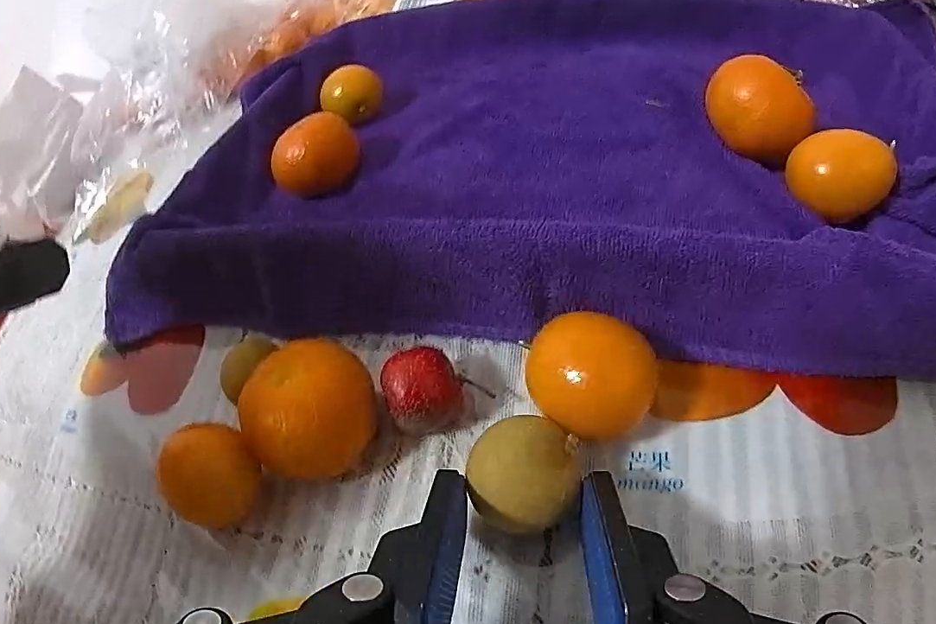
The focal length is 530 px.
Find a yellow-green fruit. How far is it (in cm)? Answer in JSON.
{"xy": [524, 473], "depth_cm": 11.2}
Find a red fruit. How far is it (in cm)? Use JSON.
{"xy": [423, 388], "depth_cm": 13.5}
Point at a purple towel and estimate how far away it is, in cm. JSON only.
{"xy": [565, 179], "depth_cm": 19.4}
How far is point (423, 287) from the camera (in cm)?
15.2
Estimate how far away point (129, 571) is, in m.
0.134
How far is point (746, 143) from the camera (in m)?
0.167
